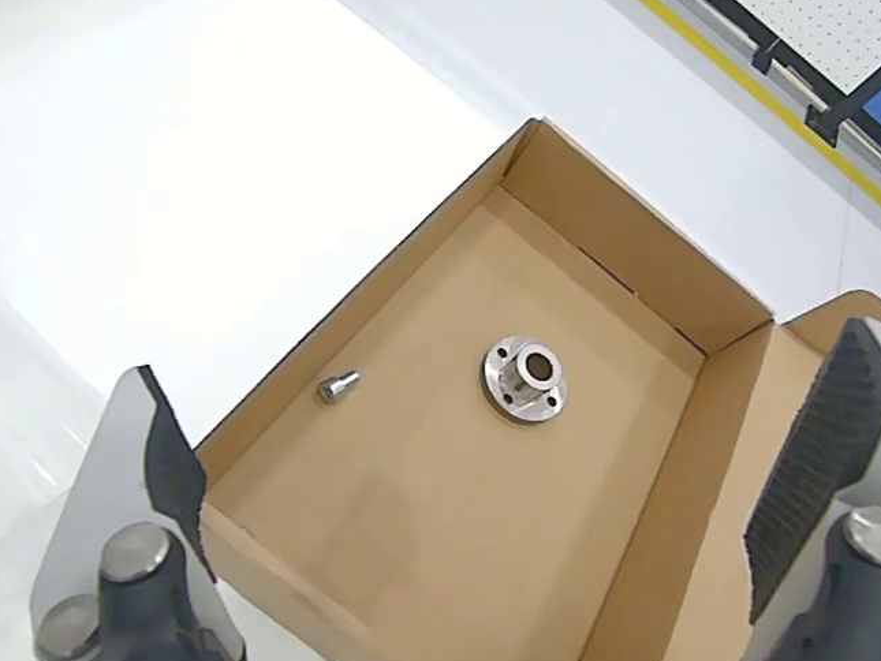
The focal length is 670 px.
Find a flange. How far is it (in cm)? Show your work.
Position in the image: (523, 370)
Opposite edges: (483, 391), (562, 372)
Apparent size = √((562 - 483)² + (391 - 372)²) = 81 px
Real size ≈ 4.7 cm
Depth = focal length × real size / apparent size = 670 × 4.7 / 81 = 38.9 cm
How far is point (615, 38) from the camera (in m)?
1.601
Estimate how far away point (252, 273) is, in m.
0.346
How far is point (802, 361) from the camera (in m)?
0.399
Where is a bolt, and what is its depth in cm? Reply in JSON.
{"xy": [336, 387], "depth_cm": 33.6}
